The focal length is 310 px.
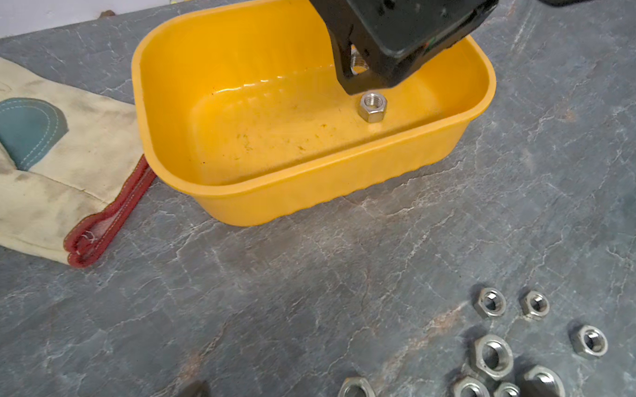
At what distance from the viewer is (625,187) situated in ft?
0.805

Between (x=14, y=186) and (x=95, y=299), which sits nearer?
(x=95, y=299)

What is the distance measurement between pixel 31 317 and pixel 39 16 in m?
0.328

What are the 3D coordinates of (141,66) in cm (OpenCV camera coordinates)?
(-11.9, -8.4, 24.2)

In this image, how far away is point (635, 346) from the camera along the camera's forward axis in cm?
18.3

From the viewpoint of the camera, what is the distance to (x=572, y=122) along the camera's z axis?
28.4 cm

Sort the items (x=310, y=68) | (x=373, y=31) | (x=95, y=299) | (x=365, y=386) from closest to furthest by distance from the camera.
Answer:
(x=373, y=31)
(x=365, y=386)
(x=95, y=299)
(x=310, y=68)

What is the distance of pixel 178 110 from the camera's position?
285 millimetres

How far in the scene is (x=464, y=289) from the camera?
213mm

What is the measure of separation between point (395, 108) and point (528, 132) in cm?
13.0

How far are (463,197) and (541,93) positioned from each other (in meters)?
0.161

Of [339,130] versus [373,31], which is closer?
[373,31]

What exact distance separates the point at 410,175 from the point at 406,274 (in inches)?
3.29

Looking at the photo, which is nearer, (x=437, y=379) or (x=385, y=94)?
(x=437, y=379)

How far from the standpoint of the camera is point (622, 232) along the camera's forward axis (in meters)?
0.225

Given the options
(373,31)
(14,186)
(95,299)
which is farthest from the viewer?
(14,186)

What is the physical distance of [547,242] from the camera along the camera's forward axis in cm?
22.5

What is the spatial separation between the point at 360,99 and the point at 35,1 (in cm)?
36.0

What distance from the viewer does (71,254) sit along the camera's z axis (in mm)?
230

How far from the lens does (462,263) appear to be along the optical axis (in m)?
0.222

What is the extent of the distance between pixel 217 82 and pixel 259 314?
19.7 cm

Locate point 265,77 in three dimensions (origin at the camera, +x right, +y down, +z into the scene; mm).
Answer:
(-46, -106, 314)

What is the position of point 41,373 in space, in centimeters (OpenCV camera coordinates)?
(-16.4, 10.0, 20.9)
